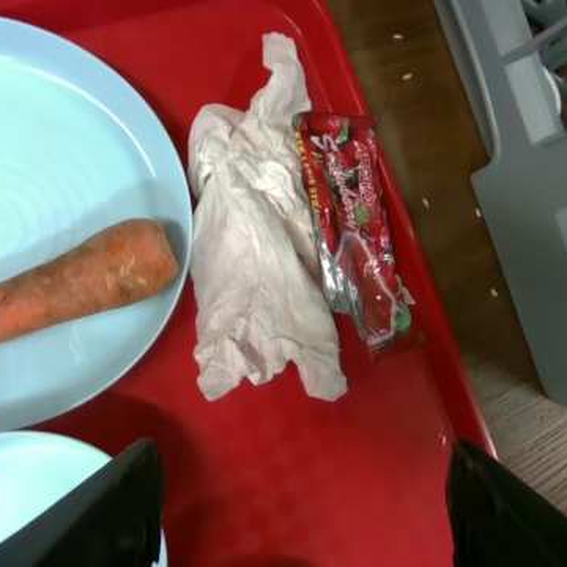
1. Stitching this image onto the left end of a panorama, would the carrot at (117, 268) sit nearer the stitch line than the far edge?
no
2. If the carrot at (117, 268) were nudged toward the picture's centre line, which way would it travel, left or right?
right
